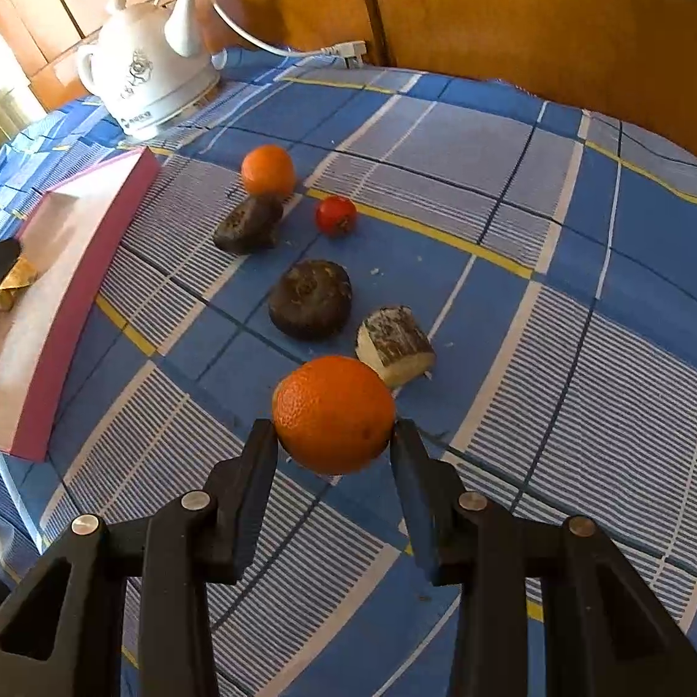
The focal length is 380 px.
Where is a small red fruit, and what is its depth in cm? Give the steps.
Position in the image: (335, 211)
Endpoints: (332, 237), (339, 196)
Size in pixels = √((339 − 332)² + (237 − 196)²) = 42 px
Actual size ≈ 2.5 cm
Distance = focal length × actual size / size in pixels = 380 × 2.5 / 42 = 22.6 cm
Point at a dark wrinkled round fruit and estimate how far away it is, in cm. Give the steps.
Position in the image: (311, 297)
Endpoints: (269, 300), (351, 300)
Size in pixels = 351 − 269 = 82 px
Actual size ≈ 4.3 cm
Distance = focal length × actual size / size in pixels = 380 × 4.3 / 82 = 19.9 cm
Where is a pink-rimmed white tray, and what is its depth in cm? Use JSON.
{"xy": [15, 358], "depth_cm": 24.8}
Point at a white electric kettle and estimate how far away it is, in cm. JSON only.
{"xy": [144, 84], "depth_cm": 32.1}
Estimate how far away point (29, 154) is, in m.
0.612
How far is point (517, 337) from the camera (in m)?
0.176
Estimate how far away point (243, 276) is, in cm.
23.2
